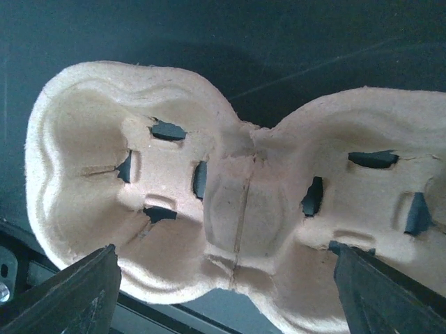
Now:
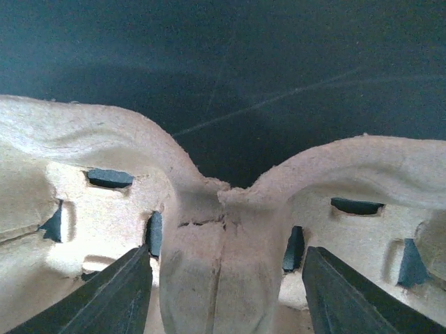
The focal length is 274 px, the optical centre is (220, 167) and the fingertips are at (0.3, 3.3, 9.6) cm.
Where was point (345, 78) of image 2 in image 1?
[382, 47]
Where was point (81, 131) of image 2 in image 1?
[155, 86]
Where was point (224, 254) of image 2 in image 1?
[252, 177]
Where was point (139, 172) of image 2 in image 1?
[191, 127]
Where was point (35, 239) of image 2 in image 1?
[112, 177]
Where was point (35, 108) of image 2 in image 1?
[126, 69]
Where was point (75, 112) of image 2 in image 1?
[152, 72]
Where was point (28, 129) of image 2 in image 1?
[120, 84]
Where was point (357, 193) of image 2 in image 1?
[365, 143]
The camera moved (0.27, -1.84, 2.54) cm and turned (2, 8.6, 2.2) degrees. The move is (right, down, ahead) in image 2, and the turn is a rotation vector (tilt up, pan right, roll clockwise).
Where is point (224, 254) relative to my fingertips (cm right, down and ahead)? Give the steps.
In image 1: (252, 177)
Lens distortion: small
Without the rotation = (252, 177) rotated by (-2, -8.6, -2.2) degrees = (211, 186)
Disparity in y = 186 - 254 = -68 px
Pixels from centre = 186 - 167 = 19 px
Depth = (focal length · move down - pixels from centre · move ahead) / disparity = (274 · (-1.84) - 19 · 2.54) / (-68) = (-504.16 - 48.26) / (-68) = -552.42 / (-68) = 8.1 cm
Right of the camera = (x - centre x) · depth / focal length = (224 - 220) · 8.1 / 274 = 0.1 cm
Down from the camera = (y - centre y) · depth / focal length = (254 - 167) · 8.1 / 274 = 2.6 cm
From the fingertips = (right, down, depth) - fingertips = (0.1, 2.6, 8.1) - (0.3, 3.3, 9.6) = (-0.2, -0.7, -1.5) cm
Would closing now pinch that exact spot? maybe
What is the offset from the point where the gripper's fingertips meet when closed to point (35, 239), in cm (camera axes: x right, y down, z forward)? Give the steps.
In image 1: (112, 177)
Lens distortion: small
Without the rotation = (112, 177) rotated by (-2, -8.6, -2.2) degrees = (61, 193)
Disparity in y = 193 - 239 = -46 px
Pixels from centre = 193 - 167 = 26 px
Depth = (focal length · move down - pixels from centre · move ahead) / disparity = (274 · (-1.84) - 26 · 2.54) / (-46) = (-504.16 - 66.04) / (-46) = -570.2 / (-46) = 12.4 cm
Right of the camera = (x - centre x) · depth / focal length = (35 - 220) · 12.4 / 274 = -8.4 cm
Down from the camera = (y - centre y) · depth / focal length = (239 - 167) · 12.4 / 274 = 3.3 cm
From the fingertips = (right, down, depth) - fingertips = (-8.4, 3.3, 12.4) - (0.3, 3.3, 9.6) = (-8.7, 0.0, 2.8) cm
Would closing now pinch that exact spot? no
